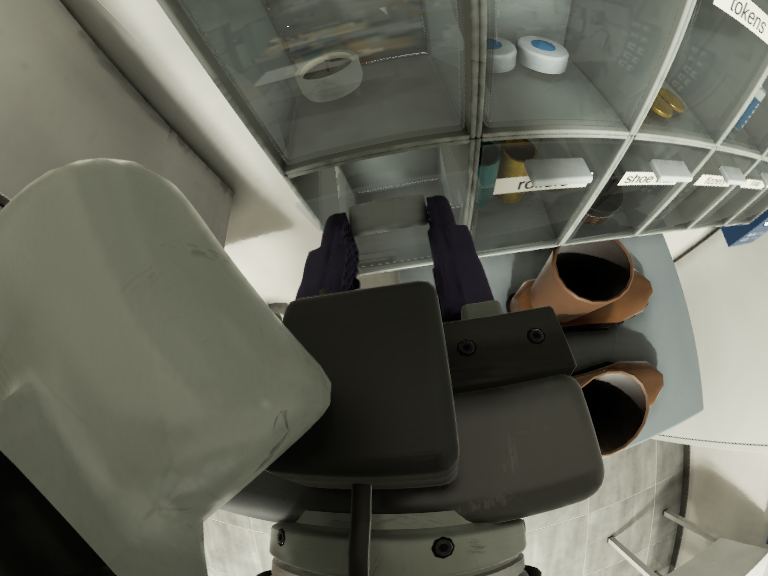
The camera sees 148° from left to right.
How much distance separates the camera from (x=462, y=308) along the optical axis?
88 millimetres

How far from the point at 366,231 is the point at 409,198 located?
0.028m

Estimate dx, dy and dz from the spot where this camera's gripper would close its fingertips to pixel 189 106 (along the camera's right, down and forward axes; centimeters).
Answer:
(-15.9, -11.2, 1.6)

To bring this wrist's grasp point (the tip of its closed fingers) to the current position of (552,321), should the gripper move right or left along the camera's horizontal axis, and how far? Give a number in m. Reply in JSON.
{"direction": "right", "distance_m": 0.039}

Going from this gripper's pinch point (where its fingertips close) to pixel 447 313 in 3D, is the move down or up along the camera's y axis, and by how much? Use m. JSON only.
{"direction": "down", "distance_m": 0.041}

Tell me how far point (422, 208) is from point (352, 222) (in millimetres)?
36

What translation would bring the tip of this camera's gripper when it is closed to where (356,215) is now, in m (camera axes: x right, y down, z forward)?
(-0.018, -0.005, -0.006)

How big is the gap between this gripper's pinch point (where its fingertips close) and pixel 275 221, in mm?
244

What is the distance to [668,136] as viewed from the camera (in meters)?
0.105

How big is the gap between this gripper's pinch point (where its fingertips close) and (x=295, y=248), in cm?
29.8

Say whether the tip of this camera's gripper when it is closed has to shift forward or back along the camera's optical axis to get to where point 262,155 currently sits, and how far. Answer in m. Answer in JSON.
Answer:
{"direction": "forward", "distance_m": 0.088}

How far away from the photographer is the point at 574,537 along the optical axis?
0.925 metres

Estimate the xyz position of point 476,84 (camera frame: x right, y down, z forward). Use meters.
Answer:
(0.037, -0.082, 0.097)

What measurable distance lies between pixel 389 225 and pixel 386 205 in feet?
0.037

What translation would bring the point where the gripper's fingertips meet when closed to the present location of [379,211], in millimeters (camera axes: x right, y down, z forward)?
(-6, -6, -7)

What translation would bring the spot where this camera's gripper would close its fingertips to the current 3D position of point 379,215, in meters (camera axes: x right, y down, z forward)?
(-0.006, -0.004, -0.008)

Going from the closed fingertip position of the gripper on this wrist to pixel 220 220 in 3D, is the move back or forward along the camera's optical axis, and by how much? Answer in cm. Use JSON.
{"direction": "forward", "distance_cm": 10.2}

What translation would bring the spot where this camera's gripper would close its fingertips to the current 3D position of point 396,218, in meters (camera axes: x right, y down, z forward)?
(0.003, -0.002, -0.010)

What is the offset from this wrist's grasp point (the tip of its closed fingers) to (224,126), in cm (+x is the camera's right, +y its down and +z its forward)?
(-13.8, -10.4, 4.6)

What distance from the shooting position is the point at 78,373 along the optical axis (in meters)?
0.011
